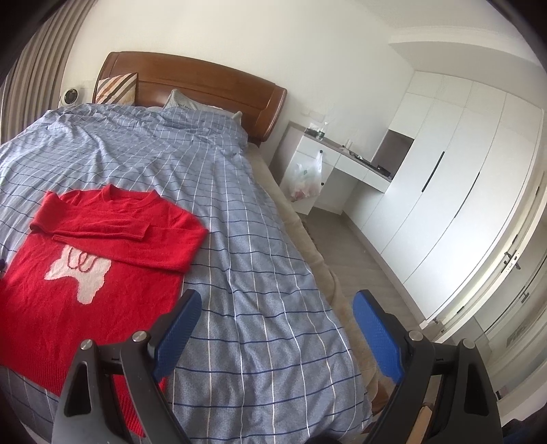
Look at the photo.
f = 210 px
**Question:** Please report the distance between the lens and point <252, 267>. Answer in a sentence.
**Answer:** Measured from the camera, point <252, 267> is 43 cm away.

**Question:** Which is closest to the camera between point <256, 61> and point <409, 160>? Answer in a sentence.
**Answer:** Comparing point <256, 61> with point <409, 160>, the nearer to the camera is point <256, 61>.

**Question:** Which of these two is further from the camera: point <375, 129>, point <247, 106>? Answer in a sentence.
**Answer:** Looking at point <375, 129> and point <247, 106>, the one further back is point <375, 129>.

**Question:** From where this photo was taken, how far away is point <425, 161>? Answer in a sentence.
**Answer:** Relative to the camera, point <425, 161> sits at a depth of 155 cm.

